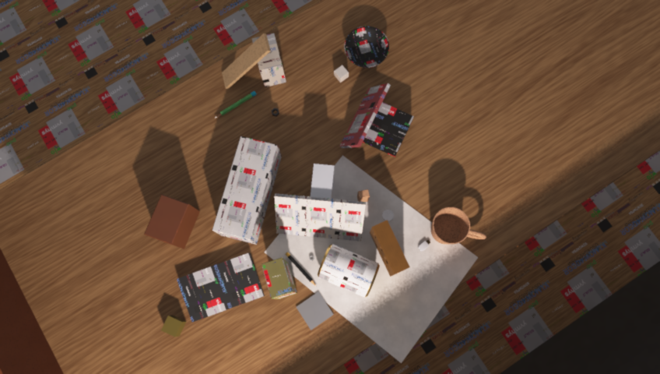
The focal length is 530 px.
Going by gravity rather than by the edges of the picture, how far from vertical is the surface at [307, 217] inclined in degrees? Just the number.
30
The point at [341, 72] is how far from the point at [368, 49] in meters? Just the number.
0.09
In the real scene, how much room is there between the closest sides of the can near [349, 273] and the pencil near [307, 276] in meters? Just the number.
0.02
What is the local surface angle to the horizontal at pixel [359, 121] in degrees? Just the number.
59
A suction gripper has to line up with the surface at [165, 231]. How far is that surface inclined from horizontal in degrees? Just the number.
0
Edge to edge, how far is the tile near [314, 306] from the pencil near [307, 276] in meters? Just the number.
0.01
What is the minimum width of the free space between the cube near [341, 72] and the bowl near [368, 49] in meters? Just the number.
0.02
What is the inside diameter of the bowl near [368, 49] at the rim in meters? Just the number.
0.10
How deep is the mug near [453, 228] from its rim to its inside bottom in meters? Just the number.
0.06
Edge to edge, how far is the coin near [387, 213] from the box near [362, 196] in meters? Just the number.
0.04
